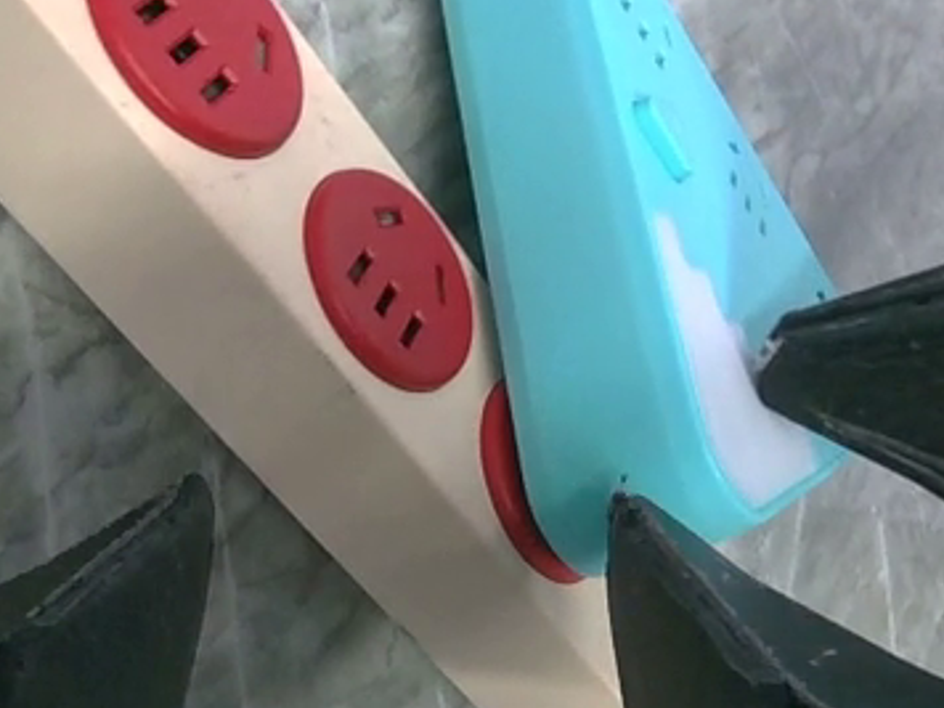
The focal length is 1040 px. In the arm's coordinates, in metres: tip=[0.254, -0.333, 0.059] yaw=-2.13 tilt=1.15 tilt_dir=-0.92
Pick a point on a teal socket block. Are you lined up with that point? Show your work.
Teal socket block: pixel (648, 250)
Where the gripper would land, going straight down: (332, 513)
Error right in the image ≈ 0.032 m
Error up in the image ≈ 0.041 m
Image right, in the arm's axes = (cos(yaw), sin(yaw)) = (cos(-2.13), sin(-2.13)) = (-0.531, -0.848)
Image up, in the arm's axes = (-sin(yaw), cos(yaw)) = (0.848, -0.531)
Move = error right × image right + error up × image up = 0.032 × (-0.531, -0.848) + 0.041 × (0.848, -0.531) = (0.018, -0.049) m
Target = tip + move = (0.254, -0.333) + (0.018, -0.049) = (0.272, -0.382) m
Length of the move = √(0.018² + (-0.049)²) = 0.052 m
Lined up (within 0.02 m)? 0.052 ≥ 0.02, so no
